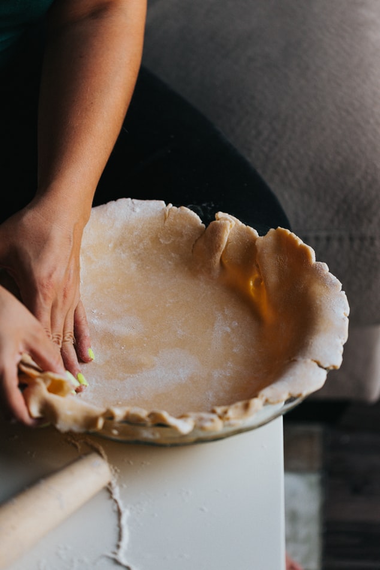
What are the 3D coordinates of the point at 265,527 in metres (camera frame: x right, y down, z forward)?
(0.07, 0.24, 0.60)

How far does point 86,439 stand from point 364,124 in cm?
97

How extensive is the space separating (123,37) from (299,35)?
2.25 feet

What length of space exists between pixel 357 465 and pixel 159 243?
99 cm

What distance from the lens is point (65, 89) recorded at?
909mm

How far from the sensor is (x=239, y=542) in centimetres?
59

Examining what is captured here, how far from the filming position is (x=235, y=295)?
0.78 metres

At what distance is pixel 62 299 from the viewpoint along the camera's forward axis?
70cm

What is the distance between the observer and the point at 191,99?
141 cm

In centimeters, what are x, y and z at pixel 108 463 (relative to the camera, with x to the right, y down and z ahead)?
(-8, 19, 64)

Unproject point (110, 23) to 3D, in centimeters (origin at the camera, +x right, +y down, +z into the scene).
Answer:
(-12, -41, 96)

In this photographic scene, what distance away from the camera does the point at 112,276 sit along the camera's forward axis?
2.60 feet

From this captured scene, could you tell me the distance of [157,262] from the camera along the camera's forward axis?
806 millimetres

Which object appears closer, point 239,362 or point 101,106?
point 239,362

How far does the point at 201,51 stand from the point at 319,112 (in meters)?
0.34

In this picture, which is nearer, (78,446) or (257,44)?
(78,446)

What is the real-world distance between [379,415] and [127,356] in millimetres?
1142

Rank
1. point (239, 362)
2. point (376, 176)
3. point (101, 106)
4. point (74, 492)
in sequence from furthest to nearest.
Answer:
point (376, 176), point (101, 106), point (239, 362), point (74, 492)

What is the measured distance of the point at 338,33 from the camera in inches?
58.9

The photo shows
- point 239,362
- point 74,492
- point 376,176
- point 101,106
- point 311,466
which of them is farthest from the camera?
point 311,466

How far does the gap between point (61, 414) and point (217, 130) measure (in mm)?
662

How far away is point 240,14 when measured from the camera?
1.56m

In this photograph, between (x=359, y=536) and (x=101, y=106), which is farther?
(x=359, y=536)
